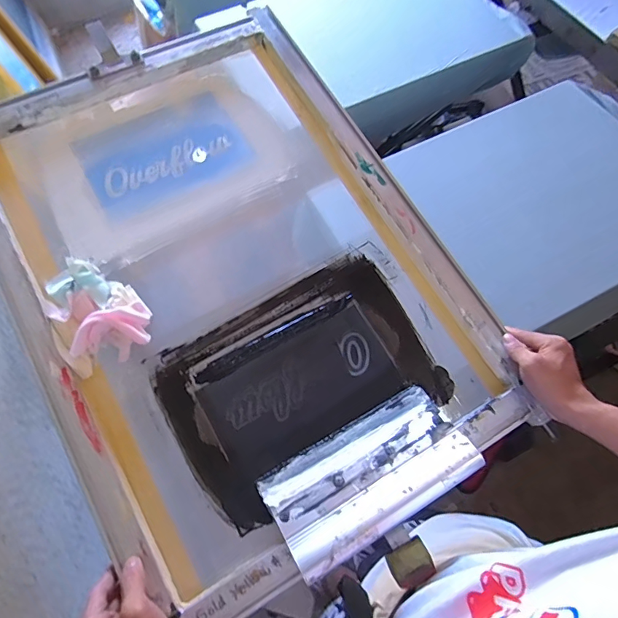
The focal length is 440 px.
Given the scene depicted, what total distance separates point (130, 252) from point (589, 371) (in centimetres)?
160.5

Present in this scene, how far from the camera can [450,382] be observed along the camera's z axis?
0.571 metres

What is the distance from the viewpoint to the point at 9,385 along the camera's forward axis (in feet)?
2.486

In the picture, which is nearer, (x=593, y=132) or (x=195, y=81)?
(x=195, y=81)

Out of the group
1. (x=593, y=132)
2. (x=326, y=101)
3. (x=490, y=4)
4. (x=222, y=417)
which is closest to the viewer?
(x=222, y=417)

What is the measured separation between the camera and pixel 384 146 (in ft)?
5.668

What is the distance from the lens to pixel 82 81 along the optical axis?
642mm

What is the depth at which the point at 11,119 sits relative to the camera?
61.8 centimetres

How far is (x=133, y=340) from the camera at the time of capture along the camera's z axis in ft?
1.753

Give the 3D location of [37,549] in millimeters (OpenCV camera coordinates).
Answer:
(-401, 355, 645)

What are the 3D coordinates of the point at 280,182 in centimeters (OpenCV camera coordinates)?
(-4.1, -18.6, 64.3)

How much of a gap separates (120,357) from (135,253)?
0.474 feet

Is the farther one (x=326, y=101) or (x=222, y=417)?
(x=326, y=101)

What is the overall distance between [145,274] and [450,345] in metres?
0.418

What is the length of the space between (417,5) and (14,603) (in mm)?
1472

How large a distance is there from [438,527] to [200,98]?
72.6 cm

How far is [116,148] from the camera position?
64.1 cm

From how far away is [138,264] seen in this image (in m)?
0.587

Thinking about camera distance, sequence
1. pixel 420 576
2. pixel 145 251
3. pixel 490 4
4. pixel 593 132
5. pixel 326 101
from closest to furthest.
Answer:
pixel 420 576 → pixel 145 251 → pixel 326 101 → pixel 593 132 → pixel 490 4

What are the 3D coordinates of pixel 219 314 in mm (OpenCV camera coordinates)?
(-121, 7, 590)

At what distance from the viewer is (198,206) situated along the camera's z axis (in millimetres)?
628

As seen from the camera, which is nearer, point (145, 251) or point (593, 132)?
point (145, 251)

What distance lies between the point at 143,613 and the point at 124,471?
0.152m
